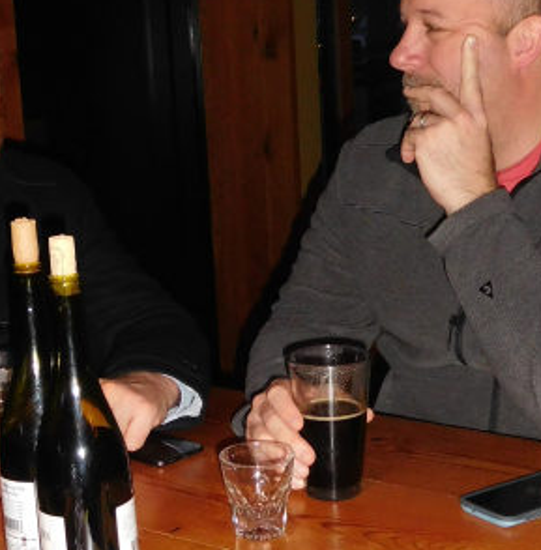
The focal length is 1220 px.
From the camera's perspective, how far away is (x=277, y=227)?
465 centimetres

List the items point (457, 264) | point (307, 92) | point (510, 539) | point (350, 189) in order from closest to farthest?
point (510, 539)
point (457, 264)
point (350, 189)
point (307, 92)

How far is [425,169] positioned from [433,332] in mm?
380

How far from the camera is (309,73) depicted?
4652 millimetres

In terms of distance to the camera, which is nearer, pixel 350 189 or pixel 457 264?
pixel 457 264

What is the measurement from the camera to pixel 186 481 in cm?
158

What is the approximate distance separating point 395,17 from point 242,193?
101 inches

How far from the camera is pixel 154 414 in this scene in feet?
5.54

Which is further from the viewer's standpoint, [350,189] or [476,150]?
[350,189]

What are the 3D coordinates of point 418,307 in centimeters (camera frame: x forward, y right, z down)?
(203, 24, 5)

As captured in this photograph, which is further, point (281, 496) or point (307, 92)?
point (307, 92)

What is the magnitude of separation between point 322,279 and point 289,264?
83.9 inches

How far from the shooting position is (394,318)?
207 cm

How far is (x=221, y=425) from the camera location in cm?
181

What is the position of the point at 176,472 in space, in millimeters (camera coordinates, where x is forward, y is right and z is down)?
(1620, -125, 264)

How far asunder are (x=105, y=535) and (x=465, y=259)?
708mm

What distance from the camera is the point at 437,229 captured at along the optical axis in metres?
1.72

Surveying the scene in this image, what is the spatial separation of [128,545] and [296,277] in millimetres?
1051

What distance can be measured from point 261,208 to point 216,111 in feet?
1.31

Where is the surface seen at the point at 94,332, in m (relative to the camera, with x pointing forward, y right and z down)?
(2.25, -0.33, 0.11)

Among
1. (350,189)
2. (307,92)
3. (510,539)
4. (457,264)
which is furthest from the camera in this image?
(307,92)

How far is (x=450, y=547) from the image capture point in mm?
1333

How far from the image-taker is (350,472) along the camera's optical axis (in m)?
1.49
